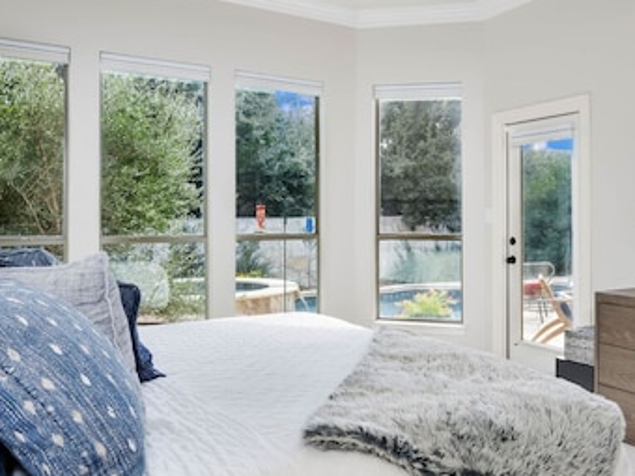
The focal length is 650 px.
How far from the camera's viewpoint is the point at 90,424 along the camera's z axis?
1.18 m

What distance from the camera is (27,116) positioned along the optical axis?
4082 millimetres

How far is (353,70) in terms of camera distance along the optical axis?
16.6 feet

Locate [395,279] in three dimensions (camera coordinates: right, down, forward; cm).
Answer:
(62, 32, 508)

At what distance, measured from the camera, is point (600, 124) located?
148 inches

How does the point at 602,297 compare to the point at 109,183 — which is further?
the point at 109,183

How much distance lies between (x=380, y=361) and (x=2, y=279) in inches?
41.6

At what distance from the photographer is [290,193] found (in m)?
4.92

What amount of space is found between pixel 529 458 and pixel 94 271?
1268mm

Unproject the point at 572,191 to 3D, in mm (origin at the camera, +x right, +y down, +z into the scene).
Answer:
(1660, -303, 4027)

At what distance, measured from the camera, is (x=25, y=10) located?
13.1 feet

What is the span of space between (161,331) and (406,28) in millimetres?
3208

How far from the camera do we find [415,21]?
486 cm

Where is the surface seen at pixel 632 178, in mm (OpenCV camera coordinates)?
(1828, -346, 3552)

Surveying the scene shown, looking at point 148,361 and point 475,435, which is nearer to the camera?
point 475,435

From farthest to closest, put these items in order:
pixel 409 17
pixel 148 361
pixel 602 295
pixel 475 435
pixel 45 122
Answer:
pixel 409 17 → pixel 45 122 → pixel 602 295 → pixel 148 361 → pixel 475 435

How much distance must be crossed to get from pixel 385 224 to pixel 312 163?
748mm

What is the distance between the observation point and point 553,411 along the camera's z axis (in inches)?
59.2

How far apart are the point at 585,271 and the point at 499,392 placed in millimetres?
2610

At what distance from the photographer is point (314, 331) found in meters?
2.58

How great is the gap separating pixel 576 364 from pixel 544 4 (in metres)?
2.37

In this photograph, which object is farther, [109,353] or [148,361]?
[148,361]

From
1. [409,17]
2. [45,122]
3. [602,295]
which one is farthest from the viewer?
[409,17]
